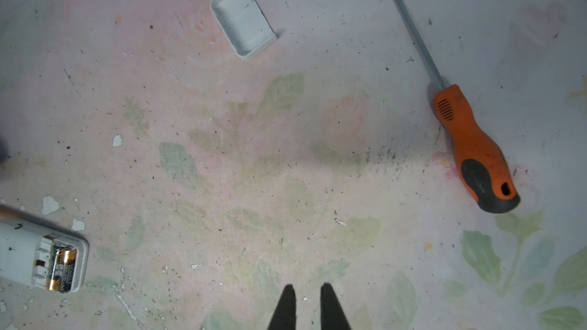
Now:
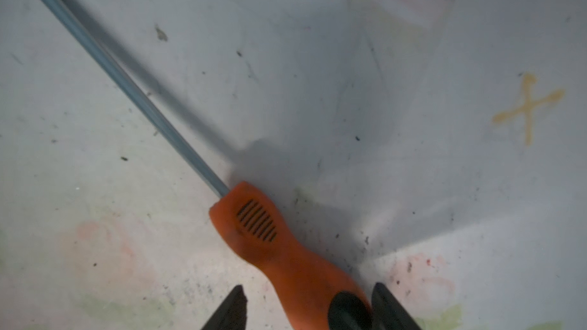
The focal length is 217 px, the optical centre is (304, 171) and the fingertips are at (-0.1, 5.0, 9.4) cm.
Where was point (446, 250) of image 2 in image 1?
[538, 166]
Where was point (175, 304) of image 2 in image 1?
[369, 161]
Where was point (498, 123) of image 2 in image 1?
[572, 97]
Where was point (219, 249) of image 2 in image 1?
[411, 130]
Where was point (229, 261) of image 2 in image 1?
[413, 139]
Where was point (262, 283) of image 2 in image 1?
[426, 160]
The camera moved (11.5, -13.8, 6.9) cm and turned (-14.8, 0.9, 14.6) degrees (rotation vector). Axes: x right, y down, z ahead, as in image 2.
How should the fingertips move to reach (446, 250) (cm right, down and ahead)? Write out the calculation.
In image 1: (538, 166)
Lens distortion: small
Without the rotation = (538, 166) rotated by (14.8, -0.9, -14.6) degrees = (532, 46)
Disparity in y = 46 - 250 = -204 px
Pixels from centre = 46 - 171 = -125 px
Depth = (focal length * move down - pixels from centre * move ahead) / disparity = (217 * (-13.8) - (-125) * 6.9) / (-204) = (-2994.6 - (-862.5)) / (-204) = -2132.1 / (-204) = 10.5 cm
Right of the camera ≈ 6.9 cm
Down from the camera ≈ 3.5 cm
Offset = (right, down, depth) - fingertips = (6.9, 3.5, 10.5) - (-0.1, 5.0, 9.4) = (7.0, -1.5, 1.1) cm
Would the fingertips close on that exact spot? no
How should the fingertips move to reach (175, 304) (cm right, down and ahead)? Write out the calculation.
In image 1: (369, 161)
Lens distortion: small
Without the rotation = (369, 161) rotated by (14.8, -0.9, -14.6) degrees = (357, 87)
Disparity in y = 87 - 304 = -217 px
Pixels from centre = 87 - 171 = -84 px
Depth = (focal length * move down - pixels from centre * move ahead) / disparity = (217 * (-13.8) - (-84) * 6.9) / (-217) = (-2994.6 - (-579.6)) / (-217) = -2415 / (-217) = 11.1 cm
Right of the camera ≈ -6.7 cm
Down from the camera ≈ 6.3 cm
Offset = (right, down, depth) - fingertips = (-6.7, 6.3, 11.1) - (-0.1, 5.0, 9.4) = (-6.6, 1.3, 1.7) cm
Would the fingertips close on that exact spot? no
